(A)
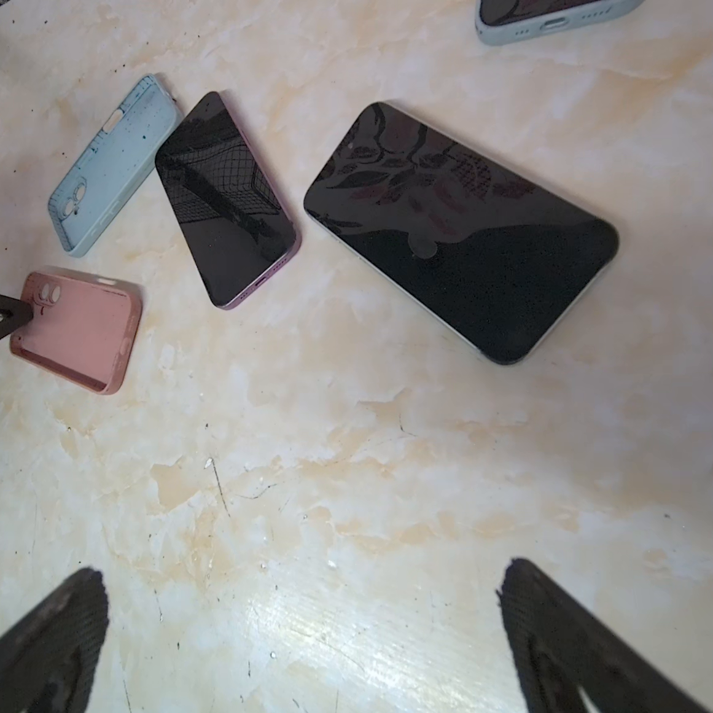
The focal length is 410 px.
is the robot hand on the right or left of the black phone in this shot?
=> left
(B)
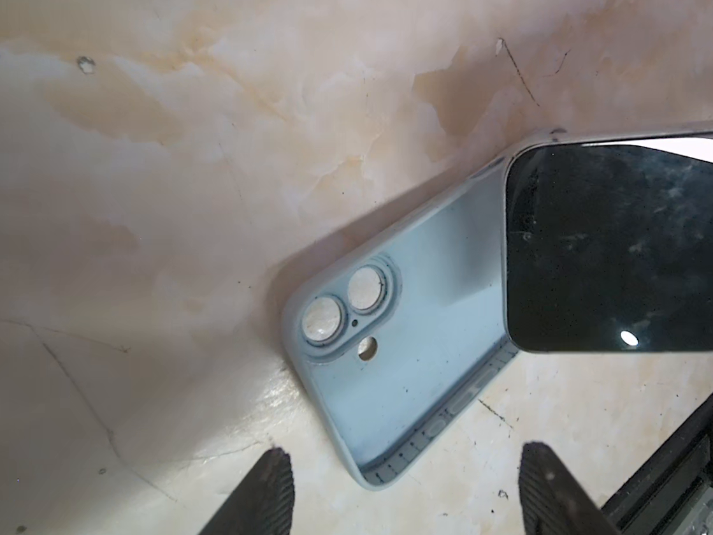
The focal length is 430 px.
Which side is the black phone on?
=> right
